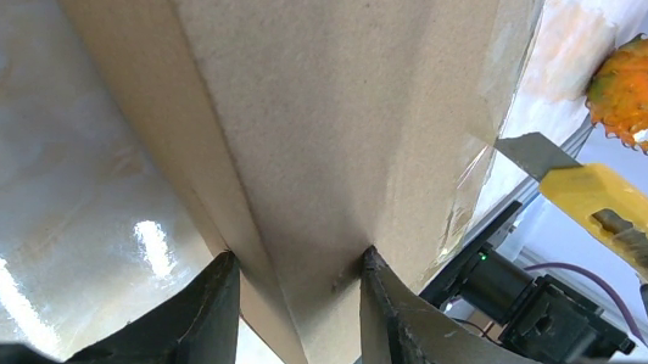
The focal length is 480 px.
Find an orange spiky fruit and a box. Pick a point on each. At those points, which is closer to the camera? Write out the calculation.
Orange spiky fruit: at (636, 93), depth ~ 43.3 cm
Box: at (325, 93), depth ~ 7.3 cm
Compare the depths: 7.3 < 43.3
Closer to the camera: box
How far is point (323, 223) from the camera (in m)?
0.101
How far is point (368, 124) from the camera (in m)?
0.089
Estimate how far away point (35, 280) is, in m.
0.119
